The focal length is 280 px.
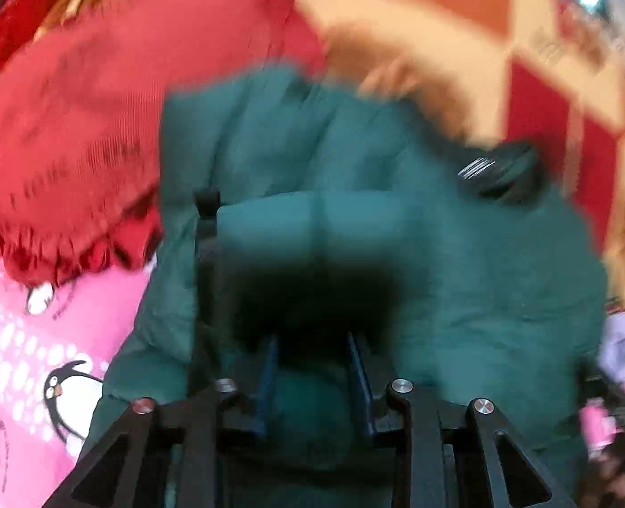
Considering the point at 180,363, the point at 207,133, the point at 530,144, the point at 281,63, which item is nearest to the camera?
the point at 180,363

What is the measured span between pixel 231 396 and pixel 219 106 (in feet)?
0.543

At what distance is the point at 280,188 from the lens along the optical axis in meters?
0.163

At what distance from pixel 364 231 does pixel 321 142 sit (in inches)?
4.00

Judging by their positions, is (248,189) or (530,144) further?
(530,144)

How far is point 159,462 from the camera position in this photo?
50 millimetres

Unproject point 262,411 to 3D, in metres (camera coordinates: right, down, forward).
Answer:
(-0.014, 0.045, 0.068)

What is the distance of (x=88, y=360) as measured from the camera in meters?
0.117

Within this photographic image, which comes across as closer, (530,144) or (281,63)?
(281,63)

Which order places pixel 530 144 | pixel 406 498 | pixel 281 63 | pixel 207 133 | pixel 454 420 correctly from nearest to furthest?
pixel 406 498 → pixel 454 420 → pixel 207 133 → pixel 281 63 → pixel 530 144

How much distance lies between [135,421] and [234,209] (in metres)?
0.083

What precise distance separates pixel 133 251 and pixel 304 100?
16.7cm

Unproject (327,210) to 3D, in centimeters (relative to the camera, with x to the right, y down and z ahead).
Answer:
(0.6, -1.7, 10.4)

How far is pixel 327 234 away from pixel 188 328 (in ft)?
0.292

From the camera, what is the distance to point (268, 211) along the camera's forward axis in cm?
10.4

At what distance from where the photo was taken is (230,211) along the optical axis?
0.104 meters

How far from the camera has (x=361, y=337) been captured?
0.348 feet

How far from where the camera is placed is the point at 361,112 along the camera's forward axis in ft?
0.626

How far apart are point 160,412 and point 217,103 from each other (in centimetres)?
17.3

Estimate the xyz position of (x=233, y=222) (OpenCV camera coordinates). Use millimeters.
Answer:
(-30, -12, 102)

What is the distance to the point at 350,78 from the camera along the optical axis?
0.241 m

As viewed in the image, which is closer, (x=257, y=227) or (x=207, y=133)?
(x=257, y=227)

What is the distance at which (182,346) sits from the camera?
0.126 metres
